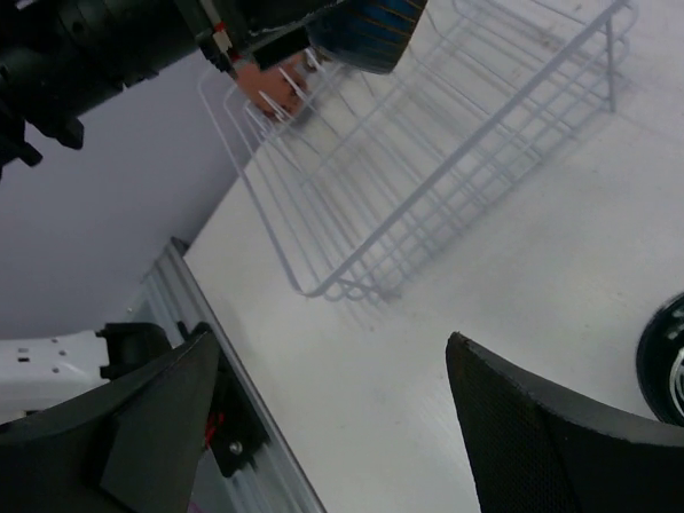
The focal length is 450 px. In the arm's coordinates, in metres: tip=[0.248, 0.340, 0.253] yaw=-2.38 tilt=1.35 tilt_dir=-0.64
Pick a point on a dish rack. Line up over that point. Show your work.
Dish rack: at (363, 183)
Where the gripper would land: (532, 413)
Error right in the picture ~ -0.136 m
Error up in the picture ~ 0.260 m
Picture right, in the arm's axes = (cos(yaw), sin(yaw)) = (cos(-2.38), sin(-2.38)) = (-0.724, -0.690)
Picture up, in the arm's axes = (-sin(yaw), cos(yaw)) = (0.690, -0.724)
Move = error right * picture right + error up * picture up = -0.136 * (-0.724, -0.690) + 0.260 * (0.690, -0.724) = (0.278, -0.094) m
Target = tip + move = (0.248, 0.340) + (0.278, -0.094) = (0.526, 0.246) m
Distance to move = sqrt(0.278**2 + (-0.094)**2) = 0.293 m
Lined up before the move (within 0.02 m)? 0.293 >= 0.02, so no
